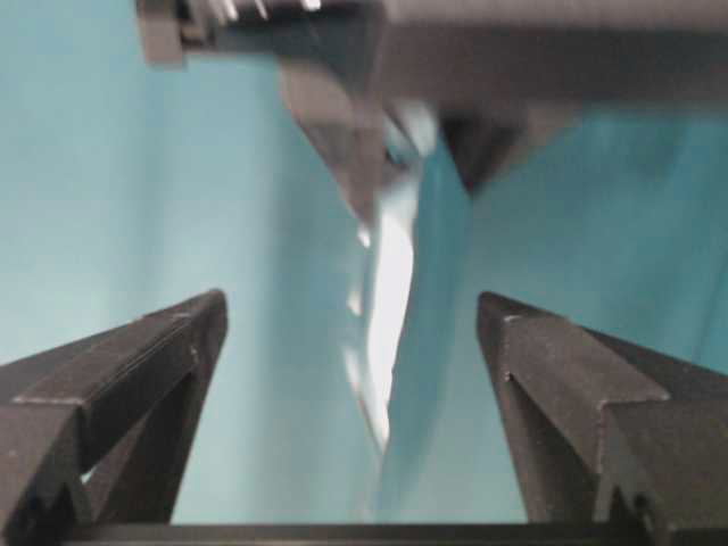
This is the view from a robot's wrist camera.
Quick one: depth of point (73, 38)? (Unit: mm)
274 mm from the camera.

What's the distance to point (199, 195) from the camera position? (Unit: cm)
It's roughly 29.9 cm from the lens.

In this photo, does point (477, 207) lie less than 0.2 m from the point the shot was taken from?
no

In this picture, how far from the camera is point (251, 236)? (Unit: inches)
The camera is 12.0 in from point (251, 236).

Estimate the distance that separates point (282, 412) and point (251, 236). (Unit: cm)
Looks like 8.9 cm.

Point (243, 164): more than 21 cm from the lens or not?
yes

